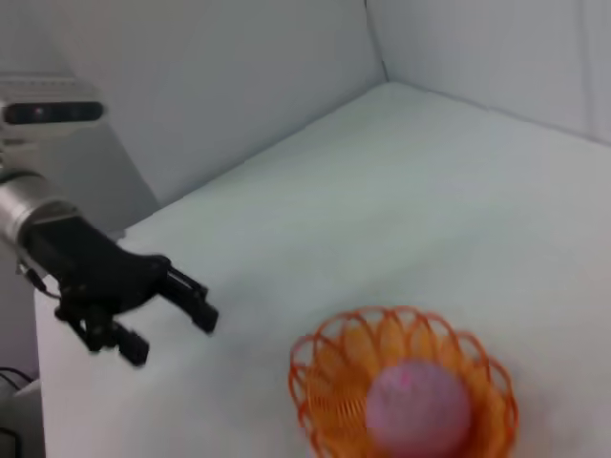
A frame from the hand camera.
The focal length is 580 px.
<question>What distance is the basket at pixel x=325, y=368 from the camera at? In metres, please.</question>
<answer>approximately 0.421 metres</answer>
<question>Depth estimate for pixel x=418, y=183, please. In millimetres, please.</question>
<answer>approximately 621 millimetres</answer>
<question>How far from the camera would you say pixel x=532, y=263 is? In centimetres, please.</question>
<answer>approximately 46.5 centimetres</answer>
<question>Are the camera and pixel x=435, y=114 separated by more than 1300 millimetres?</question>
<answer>no</answer>
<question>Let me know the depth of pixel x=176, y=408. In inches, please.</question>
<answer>approximately 19.2 inches</answer>
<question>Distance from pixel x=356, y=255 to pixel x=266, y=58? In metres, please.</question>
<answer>approximately 0.352 metres</answer>
